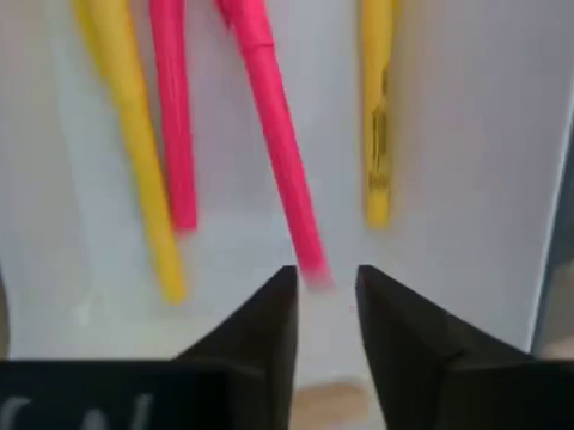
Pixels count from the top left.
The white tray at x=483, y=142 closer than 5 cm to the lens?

no

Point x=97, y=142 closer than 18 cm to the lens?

yes

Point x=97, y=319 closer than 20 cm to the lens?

yes

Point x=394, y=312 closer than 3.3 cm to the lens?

no

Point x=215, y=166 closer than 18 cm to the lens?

yes

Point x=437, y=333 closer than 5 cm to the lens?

no

